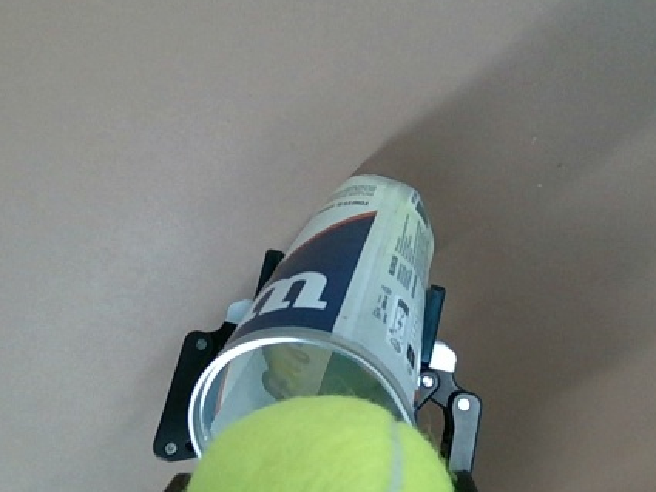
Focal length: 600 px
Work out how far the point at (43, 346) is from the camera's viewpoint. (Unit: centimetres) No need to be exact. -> 46 centimetres
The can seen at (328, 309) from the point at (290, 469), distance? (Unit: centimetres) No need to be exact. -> 10 centimetres
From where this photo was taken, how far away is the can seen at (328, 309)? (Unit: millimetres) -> 220 millimetres
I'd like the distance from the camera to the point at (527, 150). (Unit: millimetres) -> 352 millimetres
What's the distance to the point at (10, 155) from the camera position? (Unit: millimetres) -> 413 millimetres
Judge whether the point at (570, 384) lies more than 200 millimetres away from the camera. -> yes
